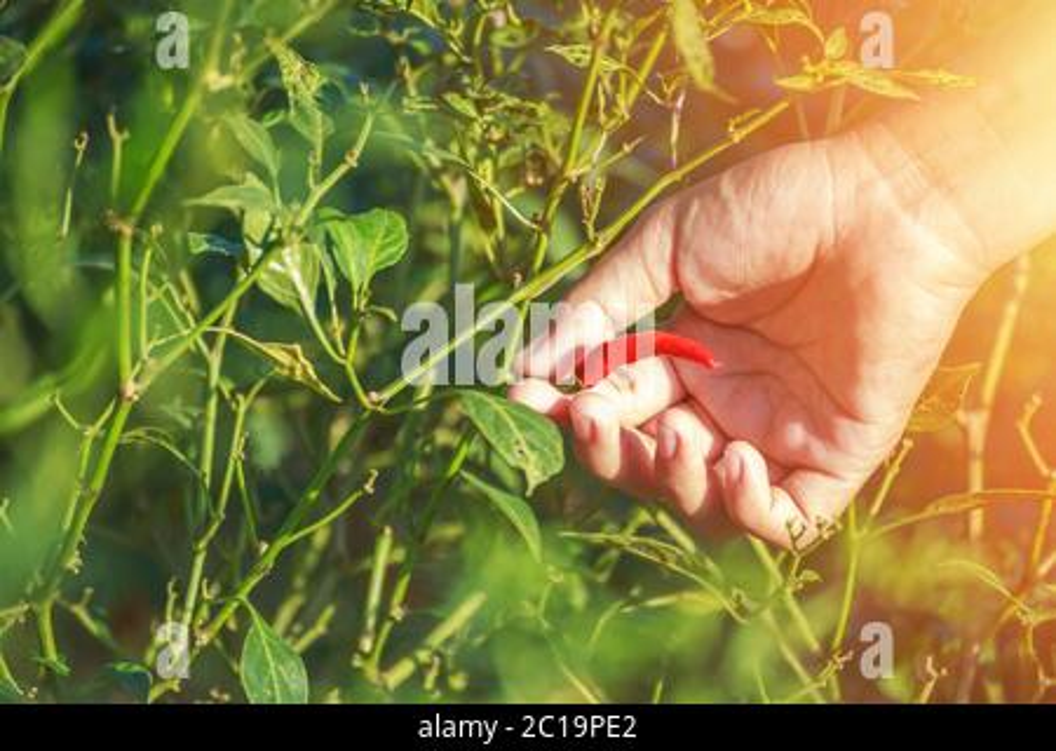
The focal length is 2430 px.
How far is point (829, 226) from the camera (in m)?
0.77
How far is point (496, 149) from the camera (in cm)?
76.5
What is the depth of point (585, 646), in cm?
81.4
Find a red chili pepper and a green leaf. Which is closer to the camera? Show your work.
Red chili pepper: pixel (639, 350), depth ~ 76.3 cm
Green leaf: pixel (287, 362), depth ~ 65.7 cm
Compare the depths: 65.7 < 76.3
Answer: green leaf
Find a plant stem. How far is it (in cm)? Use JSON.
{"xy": [583, 249], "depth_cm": 67.1}
